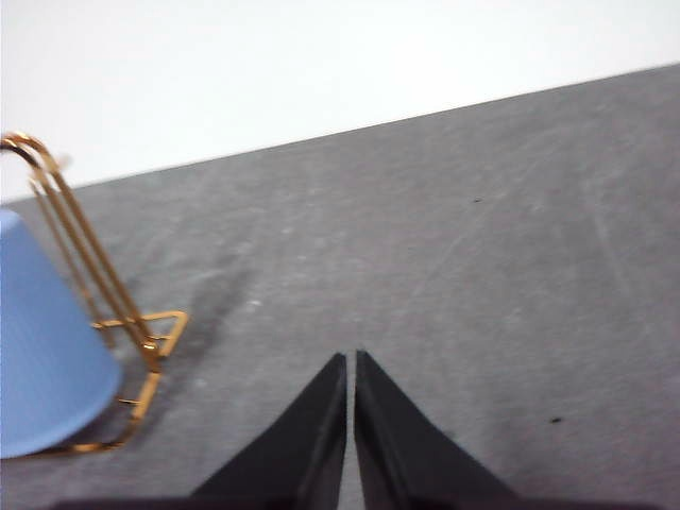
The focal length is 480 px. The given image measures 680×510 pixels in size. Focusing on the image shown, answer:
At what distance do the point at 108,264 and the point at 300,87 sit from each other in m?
0.434

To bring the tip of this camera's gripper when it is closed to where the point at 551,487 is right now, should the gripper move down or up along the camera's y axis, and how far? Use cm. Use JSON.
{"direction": "down", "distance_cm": 7.2}

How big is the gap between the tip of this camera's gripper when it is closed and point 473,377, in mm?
166

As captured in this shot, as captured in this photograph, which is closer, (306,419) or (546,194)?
(306,419)

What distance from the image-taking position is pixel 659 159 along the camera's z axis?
16.58 inches

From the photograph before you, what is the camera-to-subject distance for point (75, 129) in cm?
71.1

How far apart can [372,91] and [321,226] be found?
0.924 ft

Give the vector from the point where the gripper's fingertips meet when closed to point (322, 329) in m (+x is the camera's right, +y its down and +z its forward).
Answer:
(-0.019, 0.024, 0.212)

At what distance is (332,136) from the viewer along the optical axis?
686 millimetres

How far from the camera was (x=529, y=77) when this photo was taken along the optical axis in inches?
24.97

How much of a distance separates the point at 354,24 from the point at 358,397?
606 mm

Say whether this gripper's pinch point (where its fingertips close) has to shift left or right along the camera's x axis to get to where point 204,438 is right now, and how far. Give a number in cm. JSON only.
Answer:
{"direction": "left", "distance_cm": 8.4}

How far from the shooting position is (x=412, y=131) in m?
0.627

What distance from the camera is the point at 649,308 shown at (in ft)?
0.923

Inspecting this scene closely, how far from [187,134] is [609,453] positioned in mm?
660

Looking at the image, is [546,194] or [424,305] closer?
[424,305]

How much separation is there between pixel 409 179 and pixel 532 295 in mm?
229

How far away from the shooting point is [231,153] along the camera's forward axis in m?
0.718

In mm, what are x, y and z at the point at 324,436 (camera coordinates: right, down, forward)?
(-4, 32, 83)

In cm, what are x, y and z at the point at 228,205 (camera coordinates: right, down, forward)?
(-14.0, -5.6, 56.0)

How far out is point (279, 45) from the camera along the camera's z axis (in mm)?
632

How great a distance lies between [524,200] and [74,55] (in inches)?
24.27

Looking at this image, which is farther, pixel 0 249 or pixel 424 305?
pixel 424 305

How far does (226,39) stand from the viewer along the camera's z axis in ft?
2.073

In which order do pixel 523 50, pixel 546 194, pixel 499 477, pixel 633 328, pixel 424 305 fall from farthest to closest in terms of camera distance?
1. pixel 523 50
2. pixel 546 194
3. pixel 424 305
4. pixel 633 328
5. pixel 499 477

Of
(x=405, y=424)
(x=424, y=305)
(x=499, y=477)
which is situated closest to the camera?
(x=405, y=424)

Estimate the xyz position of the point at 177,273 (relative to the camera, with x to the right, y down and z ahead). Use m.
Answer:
(-0.160, 0.019, 0.450)
